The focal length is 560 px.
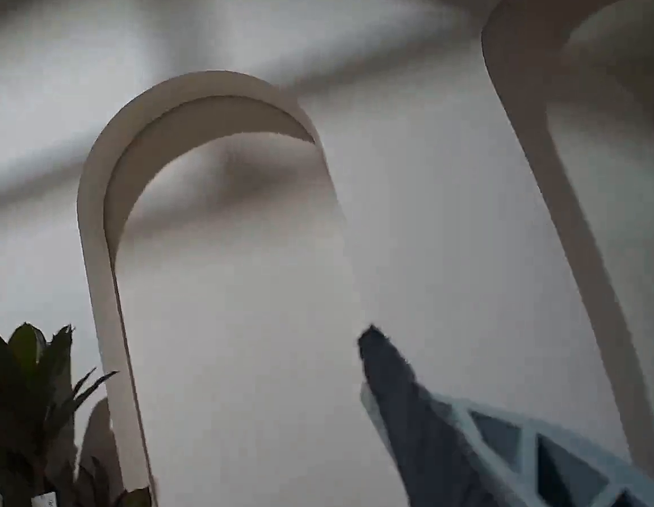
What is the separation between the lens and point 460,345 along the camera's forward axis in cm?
147.8

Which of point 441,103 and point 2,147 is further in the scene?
point 2,147

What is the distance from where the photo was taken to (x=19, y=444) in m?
1.30

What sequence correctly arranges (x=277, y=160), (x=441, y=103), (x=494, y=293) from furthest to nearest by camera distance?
1. (x=277, y=160)
2. (x=441, y=103)
3. (x=494, y=293)

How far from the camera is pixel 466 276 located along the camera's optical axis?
1.51 m

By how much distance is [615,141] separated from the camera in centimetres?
173.2

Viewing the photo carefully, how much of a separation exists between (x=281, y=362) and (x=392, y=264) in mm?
455

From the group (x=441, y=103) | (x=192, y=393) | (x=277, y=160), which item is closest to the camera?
(x=441, y=103)

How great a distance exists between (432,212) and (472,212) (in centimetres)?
9.7

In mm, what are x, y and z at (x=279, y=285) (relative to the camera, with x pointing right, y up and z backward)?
(-136, -103, -1740)

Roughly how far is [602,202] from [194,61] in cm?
128.5

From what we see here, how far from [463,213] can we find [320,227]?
16.91 inches

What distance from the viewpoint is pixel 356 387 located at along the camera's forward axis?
166.1 centimetres

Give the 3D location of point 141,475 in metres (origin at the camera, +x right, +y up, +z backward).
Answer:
(-0.532, -0.681, -1.593)

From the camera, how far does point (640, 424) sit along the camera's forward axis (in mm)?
1582

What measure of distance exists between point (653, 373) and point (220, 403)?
121.8cm

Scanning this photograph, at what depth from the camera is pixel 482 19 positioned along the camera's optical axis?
164.0 cm

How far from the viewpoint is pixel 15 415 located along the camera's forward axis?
1275 millimetres

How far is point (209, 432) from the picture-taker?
5.506 ft

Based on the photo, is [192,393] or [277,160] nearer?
[192,393]

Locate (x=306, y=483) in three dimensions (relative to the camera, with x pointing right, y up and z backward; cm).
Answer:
(-4.2, -66.7, -162.7)

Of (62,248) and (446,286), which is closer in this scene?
(446,286)

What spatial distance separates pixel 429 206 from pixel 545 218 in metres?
0.29
